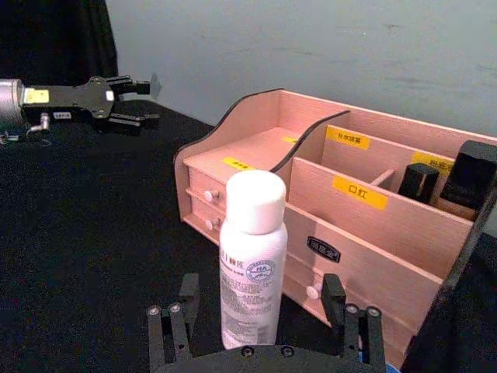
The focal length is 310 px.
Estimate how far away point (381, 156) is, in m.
0.304
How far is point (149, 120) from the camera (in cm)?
37.9
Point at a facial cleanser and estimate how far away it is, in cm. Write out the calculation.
Location: (252, 260)
Opposite edges: (219, 259), (285, 259)
Size in pixels = 285 - 219 = 66 px
Real size ≈ 4.2 cm
Distance from the camera = focal length · real size / size in pixels = 310 · 4.2 / 66 = 19.7 cm
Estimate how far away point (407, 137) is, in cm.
33.0
